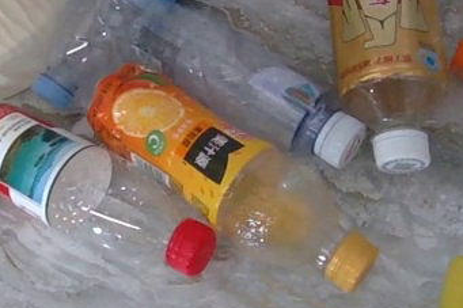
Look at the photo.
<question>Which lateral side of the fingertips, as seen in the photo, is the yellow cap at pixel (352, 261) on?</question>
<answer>right</answer>
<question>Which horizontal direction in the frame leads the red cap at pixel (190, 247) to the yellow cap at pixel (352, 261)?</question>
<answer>right</answer>
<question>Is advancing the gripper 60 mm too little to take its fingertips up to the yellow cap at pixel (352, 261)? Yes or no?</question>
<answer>yes</answer>
